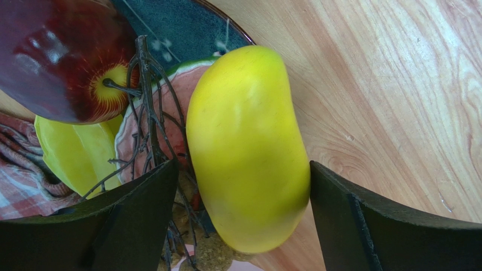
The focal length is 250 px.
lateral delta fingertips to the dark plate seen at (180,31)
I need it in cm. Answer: Left 4.0 cm.
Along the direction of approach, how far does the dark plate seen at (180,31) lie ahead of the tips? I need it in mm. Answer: About 68 mm.
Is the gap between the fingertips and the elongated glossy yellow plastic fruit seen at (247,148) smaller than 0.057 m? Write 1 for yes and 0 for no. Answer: 1
